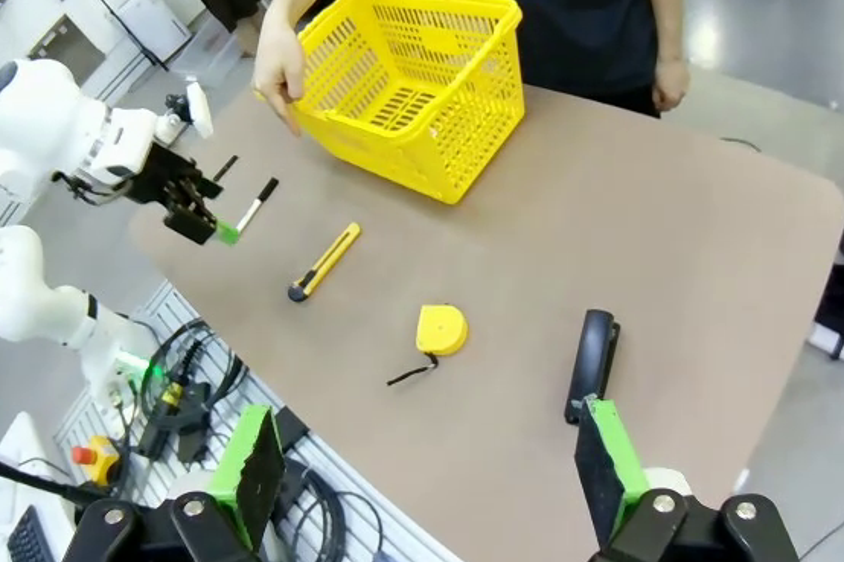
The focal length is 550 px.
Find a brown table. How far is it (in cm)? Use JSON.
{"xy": [695, 245], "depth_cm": 59.0}
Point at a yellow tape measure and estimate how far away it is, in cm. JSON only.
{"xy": [441, 328], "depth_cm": 64.1}
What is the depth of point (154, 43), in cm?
367.9
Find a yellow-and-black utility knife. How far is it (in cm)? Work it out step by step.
Location: (323, 264)
Endpoints: (292, 299), (360, 227)
Size in the image = sqrt((360 - 292)**2 + (299 - 227)**2) = 99 px
True size ~ 14.4 cm
Depth = focal length * true size / size in the image = 550 * 14.4 / 99 = 80.0 cm
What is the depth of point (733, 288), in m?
0.55
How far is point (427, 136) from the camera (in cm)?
62.5
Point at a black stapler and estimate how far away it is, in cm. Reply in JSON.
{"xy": [593, 361], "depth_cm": 52.1}
